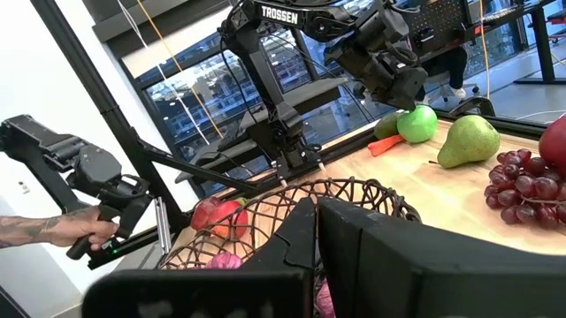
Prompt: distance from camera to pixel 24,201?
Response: Depth: 2.4 m.

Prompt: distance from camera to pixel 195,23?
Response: Depth: 3.4 m.

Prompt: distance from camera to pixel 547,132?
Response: Depth: 0.3 m.

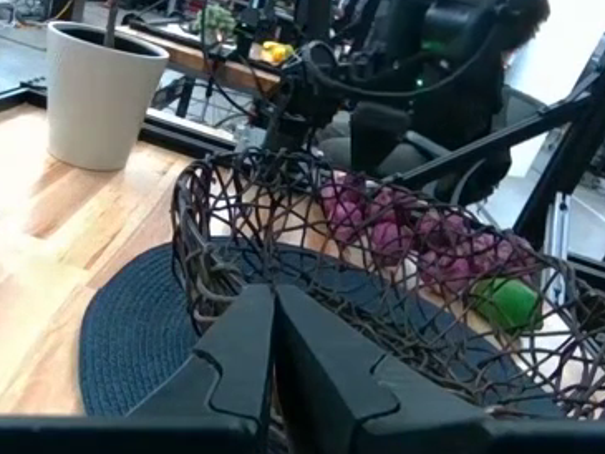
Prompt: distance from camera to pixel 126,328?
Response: Depth: 0.4 m.

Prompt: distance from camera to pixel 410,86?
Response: Depth: 0.7 m.

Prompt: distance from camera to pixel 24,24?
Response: Depth: 5.1 m.

